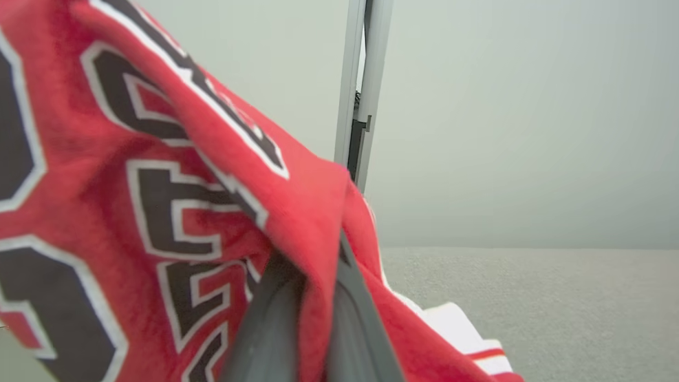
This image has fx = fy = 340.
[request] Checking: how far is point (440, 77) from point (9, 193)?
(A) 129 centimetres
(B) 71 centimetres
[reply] B
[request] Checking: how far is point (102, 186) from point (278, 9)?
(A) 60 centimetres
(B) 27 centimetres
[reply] A
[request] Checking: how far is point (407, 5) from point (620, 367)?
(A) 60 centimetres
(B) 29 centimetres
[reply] A
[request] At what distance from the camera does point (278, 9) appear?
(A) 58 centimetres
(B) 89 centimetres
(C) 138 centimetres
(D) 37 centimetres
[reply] A
